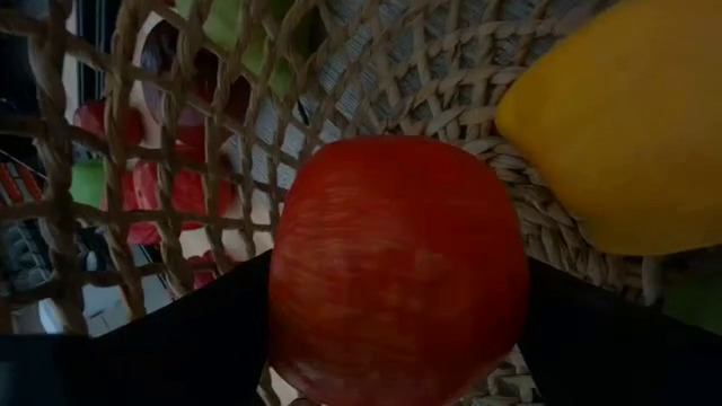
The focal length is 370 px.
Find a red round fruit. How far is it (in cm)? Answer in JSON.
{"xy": [399, 285], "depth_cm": 7.7}
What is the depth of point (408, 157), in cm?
8.8
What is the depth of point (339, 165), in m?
0.086
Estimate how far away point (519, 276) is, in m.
0.085
